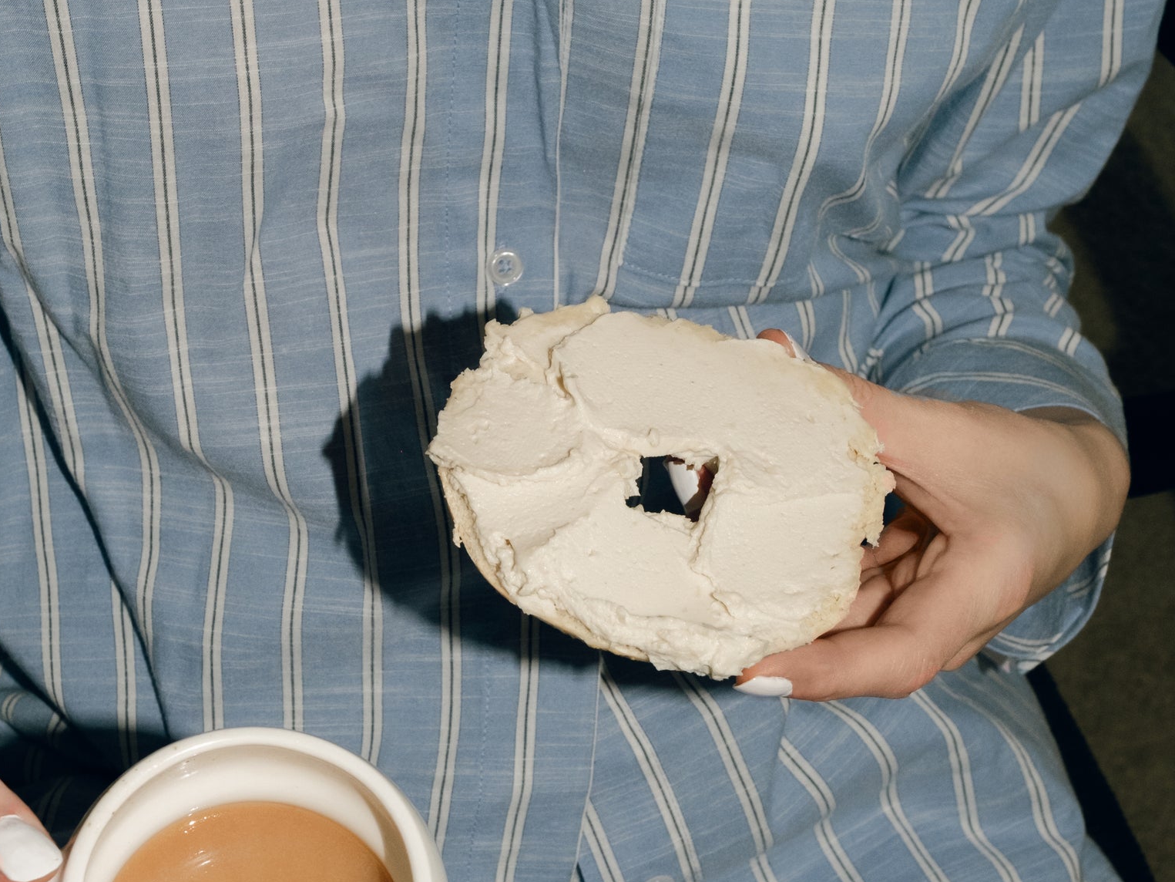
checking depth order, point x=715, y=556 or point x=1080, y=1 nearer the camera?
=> point x=715, y=556
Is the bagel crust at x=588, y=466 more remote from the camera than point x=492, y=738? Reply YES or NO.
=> NO
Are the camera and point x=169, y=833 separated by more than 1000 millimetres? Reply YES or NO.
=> NO
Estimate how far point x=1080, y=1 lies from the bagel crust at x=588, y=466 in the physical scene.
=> approximately 236 millimetres
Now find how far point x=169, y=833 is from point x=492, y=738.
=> approximately 177 millimetres
